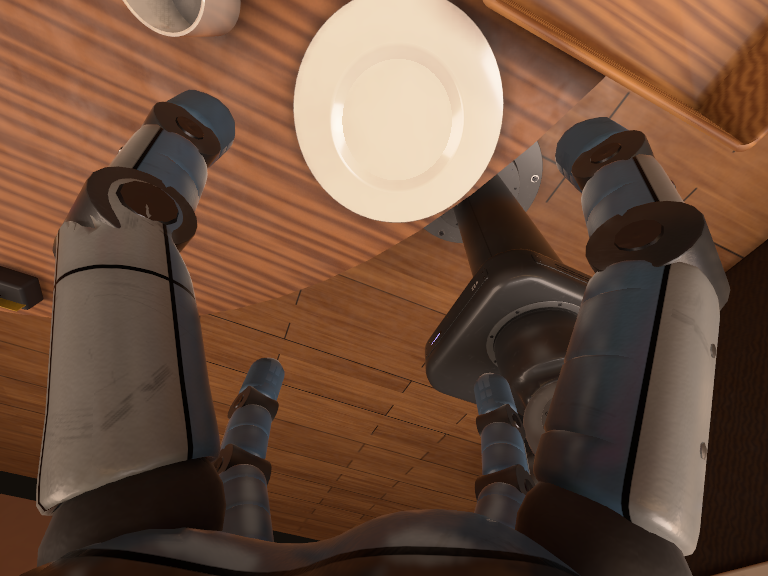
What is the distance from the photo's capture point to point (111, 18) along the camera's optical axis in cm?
37.6

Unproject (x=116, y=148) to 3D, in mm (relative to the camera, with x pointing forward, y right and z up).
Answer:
(462, -379, 198)

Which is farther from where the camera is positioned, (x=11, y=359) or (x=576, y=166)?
(x=11, y=359)

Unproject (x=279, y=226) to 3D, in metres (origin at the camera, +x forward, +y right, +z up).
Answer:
(0.518, -0.166, 0.098)

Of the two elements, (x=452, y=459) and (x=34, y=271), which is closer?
(x=34, y=271)

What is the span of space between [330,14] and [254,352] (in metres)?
1.744

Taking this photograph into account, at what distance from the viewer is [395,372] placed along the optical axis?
185.3 centimetres

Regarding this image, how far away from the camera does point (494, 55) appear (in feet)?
1.226

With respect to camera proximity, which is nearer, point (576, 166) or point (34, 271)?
point (576, 166)

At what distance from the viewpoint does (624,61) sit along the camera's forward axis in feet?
1.186

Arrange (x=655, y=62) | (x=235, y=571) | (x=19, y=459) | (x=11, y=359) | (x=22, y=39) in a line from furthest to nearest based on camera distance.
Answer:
(x=19, y=459)
(x=11, y=359)
(x=22, y=39)
(x=655, y=62)
(x=235, y=571)

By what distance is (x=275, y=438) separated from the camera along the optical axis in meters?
2.355

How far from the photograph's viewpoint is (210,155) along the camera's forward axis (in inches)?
3.27

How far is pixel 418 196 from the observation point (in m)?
0.462

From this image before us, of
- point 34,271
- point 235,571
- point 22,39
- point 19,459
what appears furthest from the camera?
point 19,459

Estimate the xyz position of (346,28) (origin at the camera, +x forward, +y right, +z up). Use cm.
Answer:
(35.7, -4.1, 28.4)

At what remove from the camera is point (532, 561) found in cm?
2.7

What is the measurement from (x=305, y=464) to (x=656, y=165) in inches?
115.58

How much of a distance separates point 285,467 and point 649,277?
9.988ft

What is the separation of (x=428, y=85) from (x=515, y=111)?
0.113m

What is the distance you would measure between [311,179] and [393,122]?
0.140 m

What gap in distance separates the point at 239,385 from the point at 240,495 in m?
2.161

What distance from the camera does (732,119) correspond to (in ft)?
1.141
